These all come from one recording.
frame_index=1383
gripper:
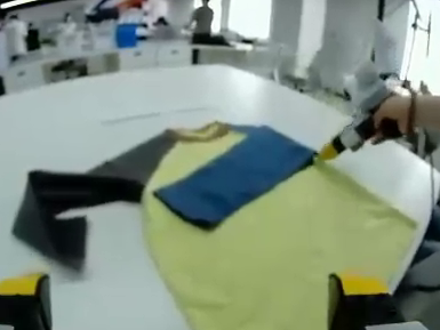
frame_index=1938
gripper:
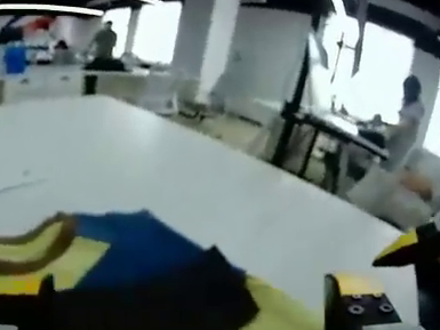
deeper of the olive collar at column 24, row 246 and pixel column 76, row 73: Pixel column 76, row 73.
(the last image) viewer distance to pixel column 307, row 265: 0.283 meters.
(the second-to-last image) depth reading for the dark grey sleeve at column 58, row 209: 0.255 meters.
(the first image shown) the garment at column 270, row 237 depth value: 0.270 meters.
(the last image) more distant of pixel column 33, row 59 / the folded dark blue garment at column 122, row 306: Pixel column 33, row 59.
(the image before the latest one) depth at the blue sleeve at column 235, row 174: 0.366 meters.
